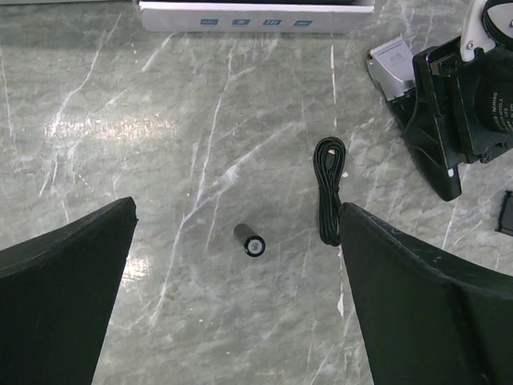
lateral gap from the gripper to the black cylindrical battery at x=253, y=243 (millimetres; use signs: + is right) = +7
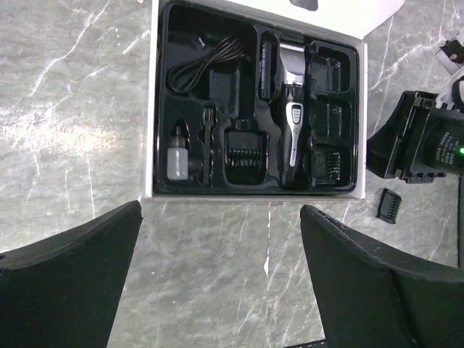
lateral gap from the gripper to the small black attachment at x=390, y=202 (millimetres; use signs: + is right) = +262
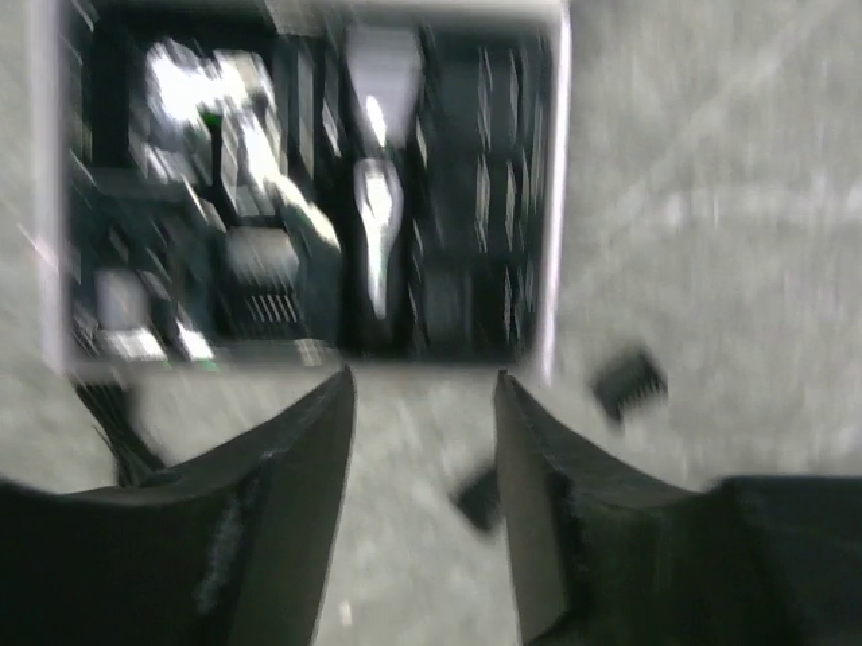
lateral gap from the gripper to the box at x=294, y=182 (millimetres; use signs: + is right) = -76
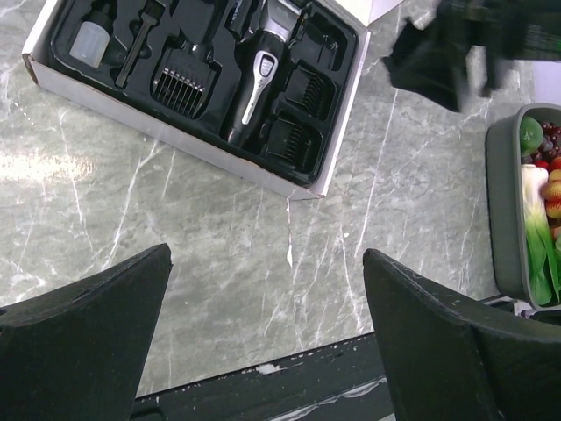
lateral gap from the gripper to the small bottle (millimetres; positive means right) = -142
